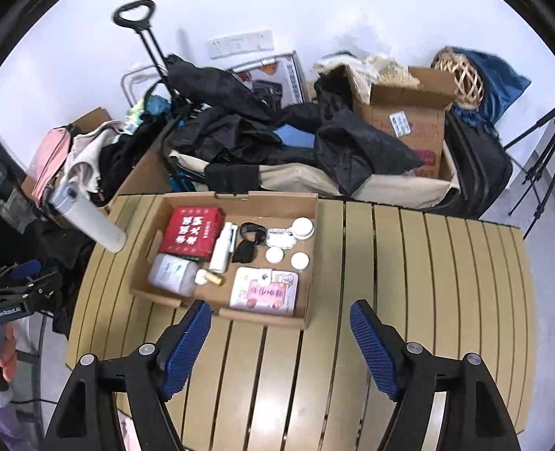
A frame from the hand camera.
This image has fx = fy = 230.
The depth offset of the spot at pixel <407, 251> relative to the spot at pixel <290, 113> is -10in.
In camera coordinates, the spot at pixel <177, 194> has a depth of 17in.
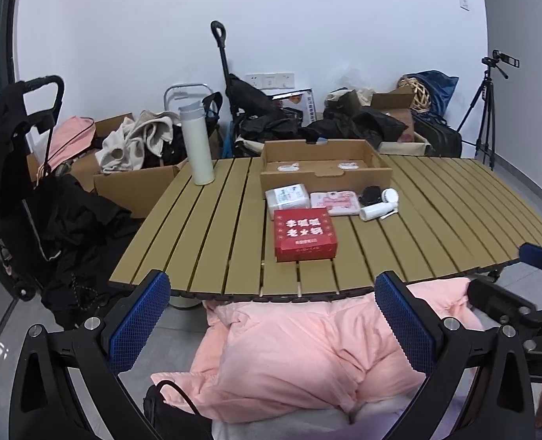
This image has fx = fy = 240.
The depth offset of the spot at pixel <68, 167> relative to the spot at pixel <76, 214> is 11in.
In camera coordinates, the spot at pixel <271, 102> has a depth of 38in.
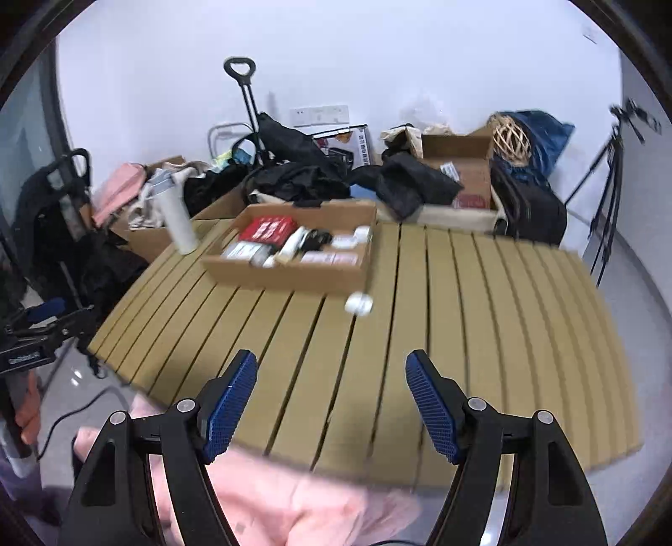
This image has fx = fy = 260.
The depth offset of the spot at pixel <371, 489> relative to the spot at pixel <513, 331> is -5in.
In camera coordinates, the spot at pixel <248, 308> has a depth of 17in.
